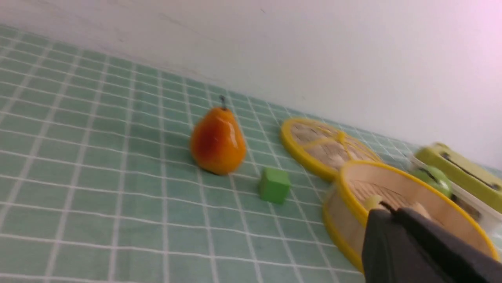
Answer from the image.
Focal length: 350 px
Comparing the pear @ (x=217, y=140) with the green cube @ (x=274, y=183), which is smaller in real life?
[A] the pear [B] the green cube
[B]
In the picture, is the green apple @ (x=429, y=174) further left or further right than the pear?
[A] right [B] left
[A]
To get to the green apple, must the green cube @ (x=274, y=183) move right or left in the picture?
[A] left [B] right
[B]
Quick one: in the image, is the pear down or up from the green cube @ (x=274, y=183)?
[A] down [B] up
[B]
